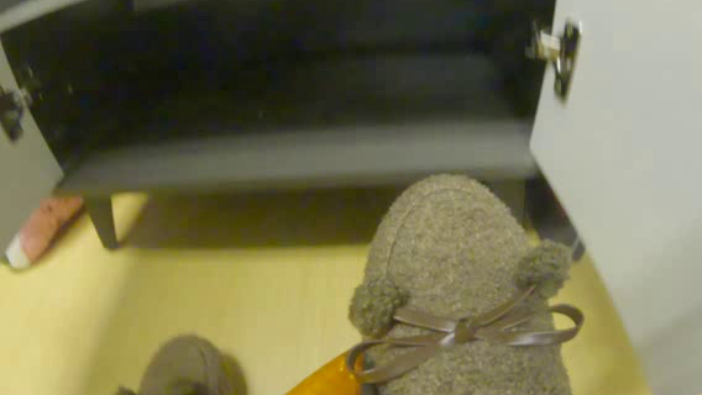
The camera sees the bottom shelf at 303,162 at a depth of 333 millimetres.
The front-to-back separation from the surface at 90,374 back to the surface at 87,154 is 76 millimetres.
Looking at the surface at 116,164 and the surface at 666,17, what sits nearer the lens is the surface at 666,17.
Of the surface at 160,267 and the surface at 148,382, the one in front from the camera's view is the surface at 148,382.
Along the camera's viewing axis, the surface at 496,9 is 418 millimetres out.
